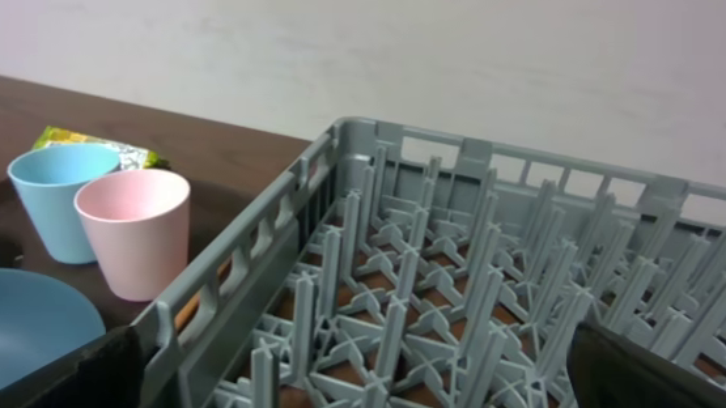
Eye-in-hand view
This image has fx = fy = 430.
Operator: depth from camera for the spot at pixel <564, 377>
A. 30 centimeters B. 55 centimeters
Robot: A
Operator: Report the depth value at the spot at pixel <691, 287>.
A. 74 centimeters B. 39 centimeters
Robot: B
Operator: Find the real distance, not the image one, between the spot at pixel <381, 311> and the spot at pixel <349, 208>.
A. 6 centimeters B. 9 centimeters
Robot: B
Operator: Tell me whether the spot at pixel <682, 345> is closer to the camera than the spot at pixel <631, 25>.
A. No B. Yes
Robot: B
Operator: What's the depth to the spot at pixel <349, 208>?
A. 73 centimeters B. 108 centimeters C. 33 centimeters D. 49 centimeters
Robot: C
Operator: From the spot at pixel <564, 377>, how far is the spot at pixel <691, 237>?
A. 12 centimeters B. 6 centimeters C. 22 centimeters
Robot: C
